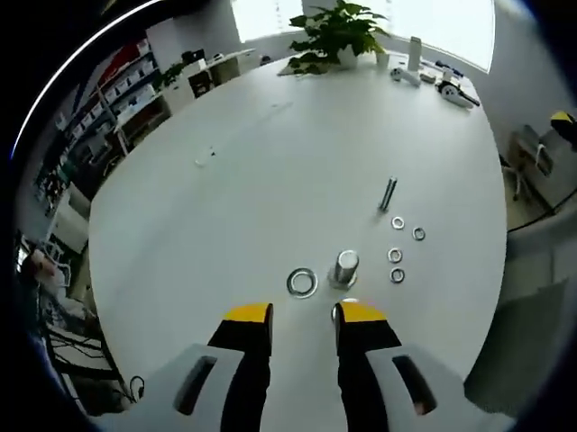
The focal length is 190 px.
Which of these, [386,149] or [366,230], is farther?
[386,149]

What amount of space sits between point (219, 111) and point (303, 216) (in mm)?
518

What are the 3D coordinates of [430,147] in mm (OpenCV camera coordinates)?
(264, -149, 306)

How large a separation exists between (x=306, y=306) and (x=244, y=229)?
133mm

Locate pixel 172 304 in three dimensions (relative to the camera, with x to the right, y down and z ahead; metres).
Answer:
(-0.187, 0.124, 0.209)

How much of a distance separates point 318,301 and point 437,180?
0.272 meters

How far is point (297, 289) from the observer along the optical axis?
20.7cm

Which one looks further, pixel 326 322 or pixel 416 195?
pixel 416 195

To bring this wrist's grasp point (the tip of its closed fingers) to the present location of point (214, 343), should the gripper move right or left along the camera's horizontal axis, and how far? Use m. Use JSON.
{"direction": "left", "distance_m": 0.036}

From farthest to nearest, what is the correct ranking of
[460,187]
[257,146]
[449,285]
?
[257,146]
[460,187]
[449,285]

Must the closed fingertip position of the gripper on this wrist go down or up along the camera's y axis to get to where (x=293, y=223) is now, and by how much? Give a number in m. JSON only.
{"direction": "up", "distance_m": 0.045}

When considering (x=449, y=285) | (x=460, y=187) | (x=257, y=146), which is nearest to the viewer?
(x=449, y=285)

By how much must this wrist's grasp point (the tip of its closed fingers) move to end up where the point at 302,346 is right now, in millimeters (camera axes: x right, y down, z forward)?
(3, 87, 48)

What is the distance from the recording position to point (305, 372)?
156 millimetres

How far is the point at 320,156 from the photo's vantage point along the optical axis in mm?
317

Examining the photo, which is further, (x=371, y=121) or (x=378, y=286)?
(x=371, y=121)

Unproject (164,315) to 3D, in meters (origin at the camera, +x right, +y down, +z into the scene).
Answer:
(-0.203, 0.142, 0.201)

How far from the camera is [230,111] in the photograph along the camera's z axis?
495 millimetres

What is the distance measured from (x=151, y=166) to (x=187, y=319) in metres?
0.463

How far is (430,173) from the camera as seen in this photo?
0.270 m

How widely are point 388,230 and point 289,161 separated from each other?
0.645ft

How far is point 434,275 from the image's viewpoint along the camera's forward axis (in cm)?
18.7

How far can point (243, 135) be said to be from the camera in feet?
1.287

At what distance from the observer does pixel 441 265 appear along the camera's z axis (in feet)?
0.629

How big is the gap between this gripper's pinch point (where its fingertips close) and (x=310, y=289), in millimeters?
87

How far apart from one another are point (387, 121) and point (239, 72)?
296.0 centimetres

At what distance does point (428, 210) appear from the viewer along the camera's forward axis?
0.234 metres
